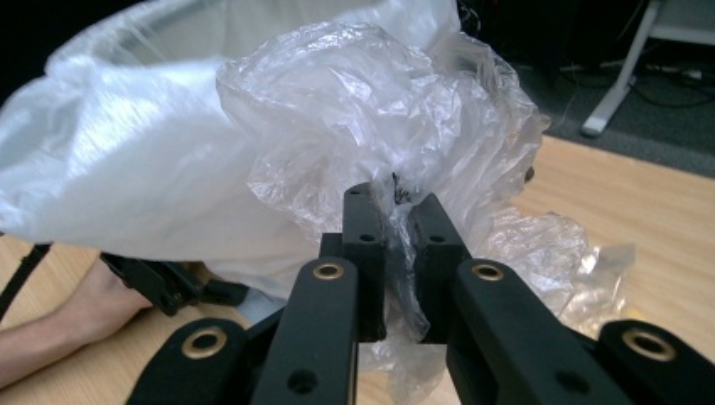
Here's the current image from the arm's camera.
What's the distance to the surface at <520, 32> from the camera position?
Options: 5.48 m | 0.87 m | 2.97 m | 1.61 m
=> 1.61 m
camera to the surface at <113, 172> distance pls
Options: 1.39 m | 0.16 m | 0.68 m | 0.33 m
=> 0.16 m
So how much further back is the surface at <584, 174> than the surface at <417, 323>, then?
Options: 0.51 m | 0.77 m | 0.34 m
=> 0.34 m
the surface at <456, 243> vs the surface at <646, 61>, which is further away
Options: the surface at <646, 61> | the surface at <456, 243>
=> the surface at <646, 61>
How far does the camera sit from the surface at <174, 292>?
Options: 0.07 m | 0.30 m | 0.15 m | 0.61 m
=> 0.30 m
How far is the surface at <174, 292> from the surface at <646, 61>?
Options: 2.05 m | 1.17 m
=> 2.05 m
